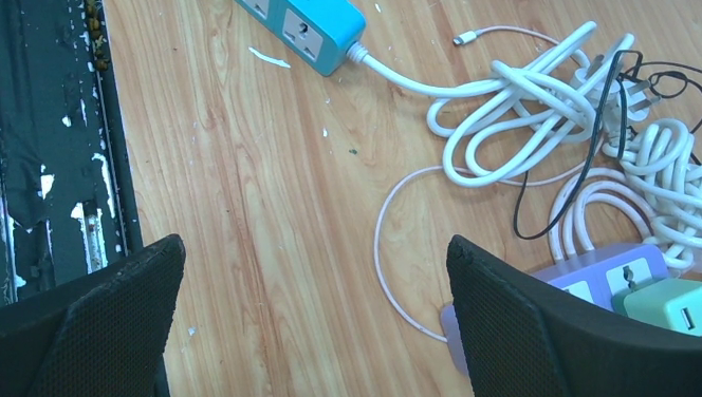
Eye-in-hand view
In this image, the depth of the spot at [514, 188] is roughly 14 inches.
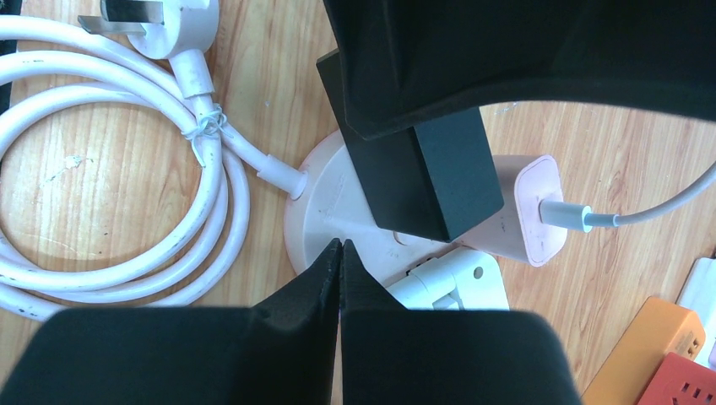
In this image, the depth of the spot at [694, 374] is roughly 11 inches.
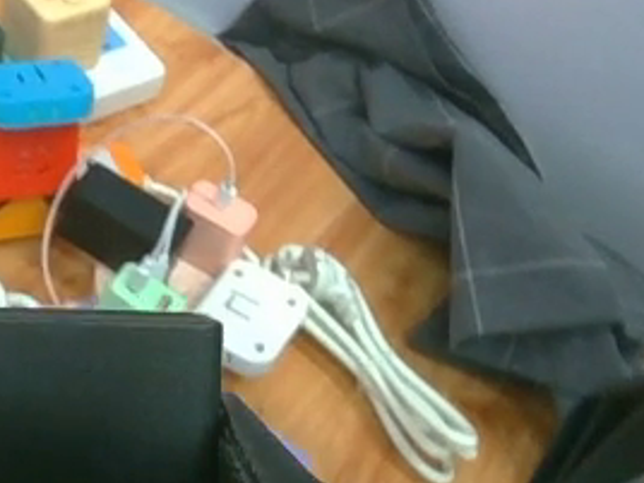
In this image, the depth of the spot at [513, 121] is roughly 32 inches.
